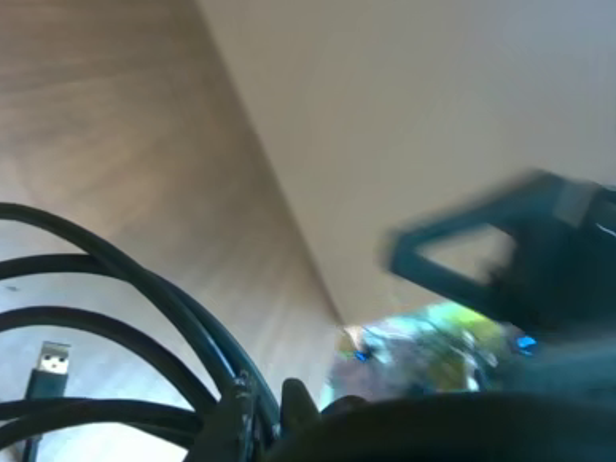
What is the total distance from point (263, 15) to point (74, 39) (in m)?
0.344

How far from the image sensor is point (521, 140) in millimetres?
760

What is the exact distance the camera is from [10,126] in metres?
0.384

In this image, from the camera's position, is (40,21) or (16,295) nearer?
(16,295)

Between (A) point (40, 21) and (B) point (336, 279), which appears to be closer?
(A) point (40, 21)

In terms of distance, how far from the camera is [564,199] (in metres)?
0.208

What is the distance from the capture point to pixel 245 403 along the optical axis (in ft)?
0.261

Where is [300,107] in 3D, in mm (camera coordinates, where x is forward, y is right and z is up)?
(804, -14, 193)

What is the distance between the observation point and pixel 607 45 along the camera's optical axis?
0.688 m

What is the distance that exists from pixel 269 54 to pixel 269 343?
16.81 inches

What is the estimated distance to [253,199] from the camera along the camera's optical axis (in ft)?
2.471

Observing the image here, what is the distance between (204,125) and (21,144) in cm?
30.8

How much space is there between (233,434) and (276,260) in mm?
699

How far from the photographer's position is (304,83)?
2.582 feet

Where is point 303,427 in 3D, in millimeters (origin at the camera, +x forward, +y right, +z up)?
(69, -1, -26)

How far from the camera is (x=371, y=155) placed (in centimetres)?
81.4

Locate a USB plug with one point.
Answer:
(51,364)

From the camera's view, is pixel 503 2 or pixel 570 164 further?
pixel 570 164
